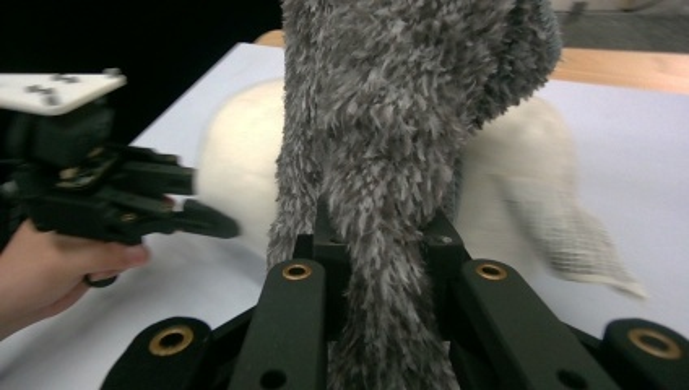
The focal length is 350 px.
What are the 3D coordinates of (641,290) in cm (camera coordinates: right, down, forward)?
(16.0, 5.2, 18.9)

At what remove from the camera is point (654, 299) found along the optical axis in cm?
18.5

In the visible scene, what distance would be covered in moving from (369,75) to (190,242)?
12.03 inches

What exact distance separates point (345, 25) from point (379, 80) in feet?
0.06

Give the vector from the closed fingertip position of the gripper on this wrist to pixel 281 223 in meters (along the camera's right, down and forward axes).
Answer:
(-0.030, 0.003, 0.009)

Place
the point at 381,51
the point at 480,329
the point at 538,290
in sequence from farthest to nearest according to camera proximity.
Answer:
the point at 538,290, the point at 381,51, the point at 480,329

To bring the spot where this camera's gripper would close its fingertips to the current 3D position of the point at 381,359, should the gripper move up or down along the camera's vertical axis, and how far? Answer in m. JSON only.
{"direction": "down", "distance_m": 0.029}

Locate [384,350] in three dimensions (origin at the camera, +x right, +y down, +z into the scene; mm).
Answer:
(9, 34, 76)

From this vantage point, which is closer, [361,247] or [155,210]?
[361,247]

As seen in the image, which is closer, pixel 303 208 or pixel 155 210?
pixel 303 208

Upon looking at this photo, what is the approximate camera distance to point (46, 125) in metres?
0.20

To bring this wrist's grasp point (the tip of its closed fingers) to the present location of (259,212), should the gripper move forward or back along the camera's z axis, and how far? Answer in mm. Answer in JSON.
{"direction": "forward", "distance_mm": 111}

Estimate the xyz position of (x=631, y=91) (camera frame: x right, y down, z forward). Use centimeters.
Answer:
(21.5, -7.7, 26.2)

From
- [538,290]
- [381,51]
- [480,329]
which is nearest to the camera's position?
[480,329]

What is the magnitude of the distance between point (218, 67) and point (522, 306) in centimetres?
56.2

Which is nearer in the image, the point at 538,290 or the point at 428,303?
the point at 428,303

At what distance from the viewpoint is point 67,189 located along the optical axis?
21.9 cm

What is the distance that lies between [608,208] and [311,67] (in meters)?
0.22

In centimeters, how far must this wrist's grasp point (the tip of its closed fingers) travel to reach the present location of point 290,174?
2.9

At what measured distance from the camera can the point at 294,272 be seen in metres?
0.07

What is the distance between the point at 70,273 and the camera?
238mm

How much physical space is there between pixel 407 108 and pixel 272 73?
0.43 metres

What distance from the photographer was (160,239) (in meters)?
0.36

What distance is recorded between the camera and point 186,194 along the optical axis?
26.0 cm

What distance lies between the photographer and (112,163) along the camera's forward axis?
0.25 meters

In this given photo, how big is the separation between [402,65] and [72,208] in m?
0.23

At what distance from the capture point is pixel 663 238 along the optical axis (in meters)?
0.20
